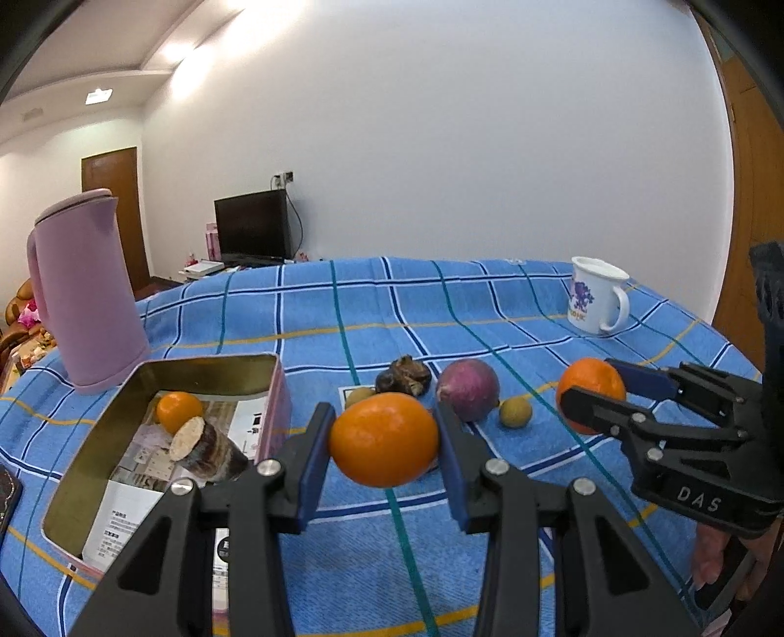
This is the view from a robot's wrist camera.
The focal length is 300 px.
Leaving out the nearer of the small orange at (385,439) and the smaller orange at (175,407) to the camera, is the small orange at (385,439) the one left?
No.
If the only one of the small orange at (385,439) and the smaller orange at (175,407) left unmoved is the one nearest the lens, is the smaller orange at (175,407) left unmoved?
No.
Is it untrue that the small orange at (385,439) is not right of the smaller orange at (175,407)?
Yes.
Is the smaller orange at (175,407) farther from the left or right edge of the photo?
Right.
